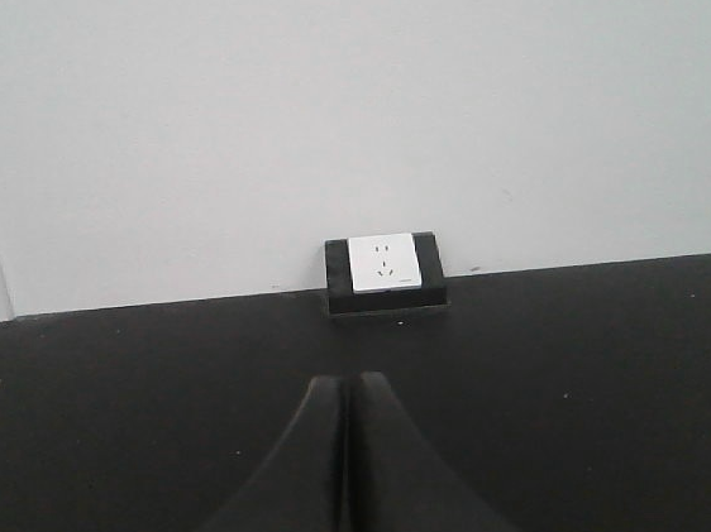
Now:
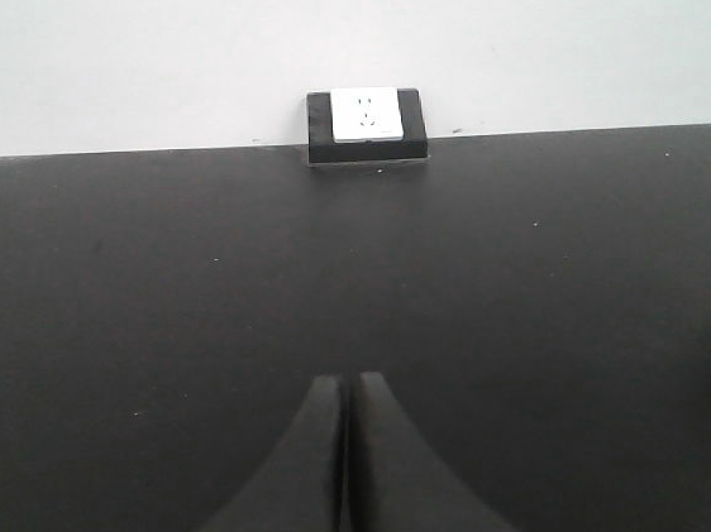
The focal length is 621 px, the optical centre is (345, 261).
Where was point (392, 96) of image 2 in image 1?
[409, 242]
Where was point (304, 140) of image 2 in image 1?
[323, 285]
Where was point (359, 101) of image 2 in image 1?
[377, 249]
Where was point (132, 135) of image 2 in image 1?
[154, 288]
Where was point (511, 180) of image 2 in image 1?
[535, 332]
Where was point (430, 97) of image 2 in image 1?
[446, 240]
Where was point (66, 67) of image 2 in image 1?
[91, 229]
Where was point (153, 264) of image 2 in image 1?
[174, 459]
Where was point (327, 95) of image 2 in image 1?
[344, 243]
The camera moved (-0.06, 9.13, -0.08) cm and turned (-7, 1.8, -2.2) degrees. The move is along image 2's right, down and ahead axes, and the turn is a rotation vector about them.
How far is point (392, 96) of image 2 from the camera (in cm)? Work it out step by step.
Same point in image 1: (409, 242)
Lens distortion: small
With the camera's turn undone = (409, 242) rotated by (7, -1.8, 2.2) degrees = (392, 168)
Shift in y = 168 − 96 = 72 px
Pixels from centre = 168 − 261 = -93 px
Depth = (focal length × move down − pixels from centre × move ahead) / shift = (621 × 9.13 − (-93) × (-0.08)) / 72 = (5669.73 − 7.44) / 72 = 5662.29 / 72 = 78.6 cm
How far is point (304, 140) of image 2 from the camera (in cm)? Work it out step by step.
Same point in image 1: (323, 285)
Lens distortion: small
With the camera's turn undone = (323, 285) rotated by (7, -1.8, 2.2) degrees = (304, 208)
Shift in y = 208 − 140 = 68 px
Pixels from centre = 208 − 261 = -53 px
Depth = (focal length × move down − pixels from centre × move ahead) / shift = (621 × 9.13 − (-53) × (-0.08)) / 68 = (5669.73 − 4.24) / 68 = 5665.49 / 68 = 83.3 cm
